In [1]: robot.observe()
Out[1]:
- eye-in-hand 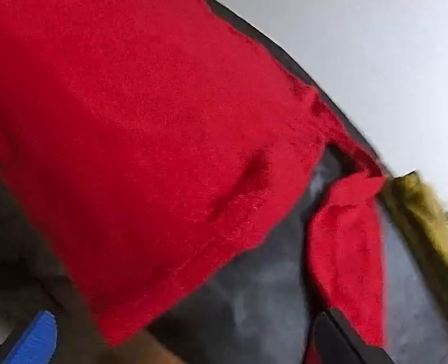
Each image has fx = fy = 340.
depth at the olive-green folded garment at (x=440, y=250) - 0.371 m
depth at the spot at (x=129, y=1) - 0.298 m
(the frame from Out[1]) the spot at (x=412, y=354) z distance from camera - 0.225 m
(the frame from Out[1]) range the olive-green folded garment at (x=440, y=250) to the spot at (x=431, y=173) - 1.586 m
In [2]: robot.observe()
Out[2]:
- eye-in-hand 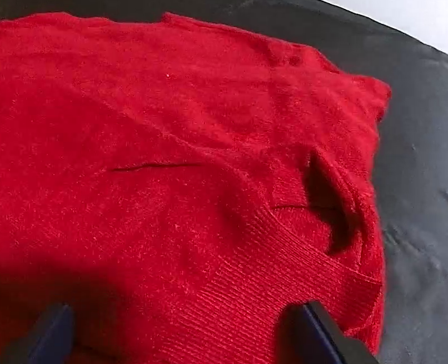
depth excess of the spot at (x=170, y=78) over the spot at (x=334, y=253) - 0.072 m
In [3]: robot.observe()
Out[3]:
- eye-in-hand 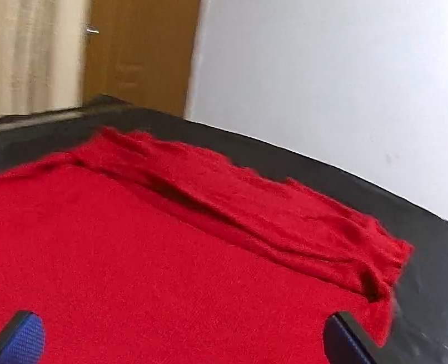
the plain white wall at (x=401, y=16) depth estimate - 1.448 m
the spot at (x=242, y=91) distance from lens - 2.057 m
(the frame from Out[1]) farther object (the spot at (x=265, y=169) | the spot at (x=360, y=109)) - the spot at (x=360, y=109)
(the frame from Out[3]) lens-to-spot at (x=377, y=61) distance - 1.580 m
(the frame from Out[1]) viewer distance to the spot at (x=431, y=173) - 1.677 m
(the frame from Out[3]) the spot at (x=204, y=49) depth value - 2.140 m
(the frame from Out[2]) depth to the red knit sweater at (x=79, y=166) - 0.147 m
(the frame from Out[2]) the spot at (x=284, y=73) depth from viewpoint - 0.222 m
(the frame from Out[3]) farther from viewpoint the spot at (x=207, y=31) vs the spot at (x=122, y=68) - the spot at (x=207, y=31)
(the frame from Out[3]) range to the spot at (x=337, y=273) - 0.304 m
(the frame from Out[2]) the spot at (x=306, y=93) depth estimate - 0.202 m
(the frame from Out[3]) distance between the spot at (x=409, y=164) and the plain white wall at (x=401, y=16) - 0.762 m
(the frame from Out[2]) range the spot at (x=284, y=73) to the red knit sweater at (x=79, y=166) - 0.147 m
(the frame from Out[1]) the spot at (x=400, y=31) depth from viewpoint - 1.543 m
